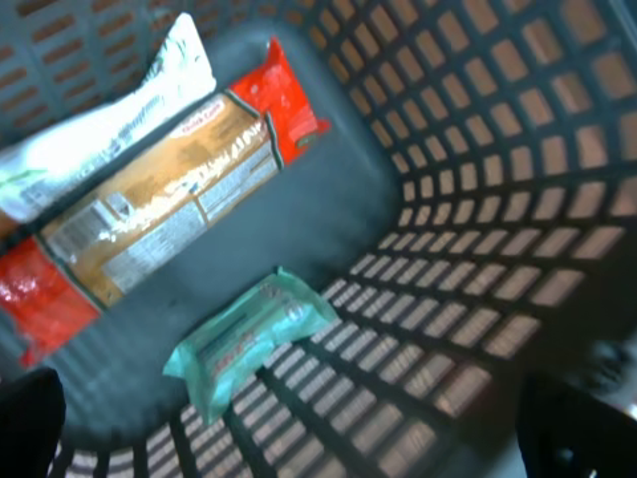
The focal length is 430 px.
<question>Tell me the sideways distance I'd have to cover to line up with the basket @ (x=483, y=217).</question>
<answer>The lateral offset of the basket @ (x=483, y=217) from the gripper fingertips is 14.5 cm right.</answer>
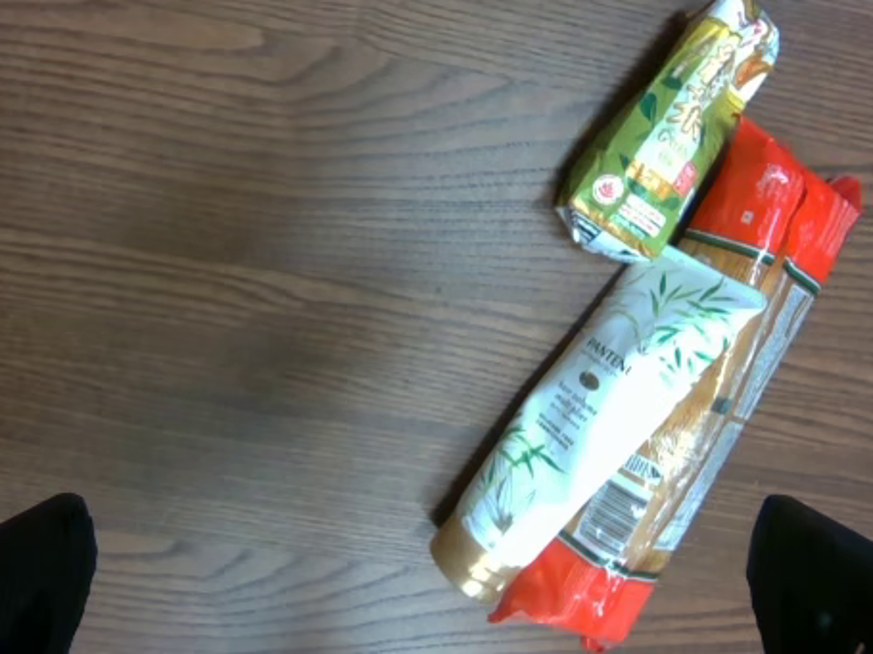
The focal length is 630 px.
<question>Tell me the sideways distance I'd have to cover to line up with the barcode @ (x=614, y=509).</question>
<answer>The lateral offset of the barcode @ (x=614, y=509) from the gripper fingertips is 10.8 cm right.</answer>
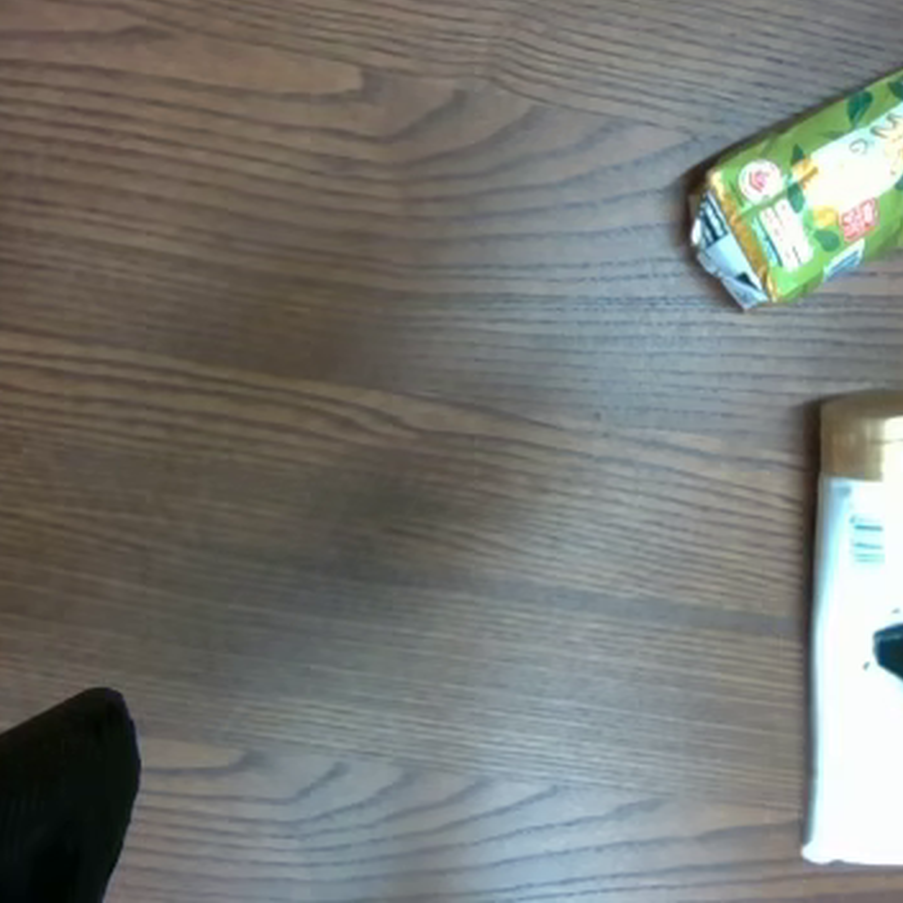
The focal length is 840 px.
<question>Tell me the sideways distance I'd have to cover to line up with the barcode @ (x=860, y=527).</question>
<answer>The lateral offset of the barcode @ (x=860, y=527) from the gripper fingertips is 12.0 cm right.</answer>
